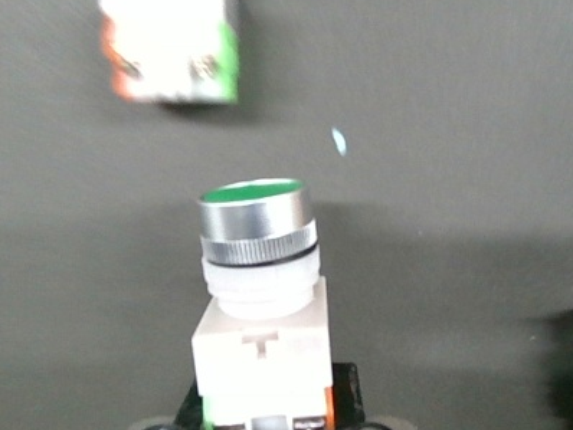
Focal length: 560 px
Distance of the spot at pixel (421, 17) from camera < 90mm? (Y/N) N
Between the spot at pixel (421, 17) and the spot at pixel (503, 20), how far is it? approx. 27mm
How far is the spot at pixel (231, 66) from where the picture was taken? approx. 162mm
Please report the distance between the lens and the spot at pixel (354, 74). approx. 183mm
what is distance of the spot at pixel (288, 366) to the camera approx. 124mm
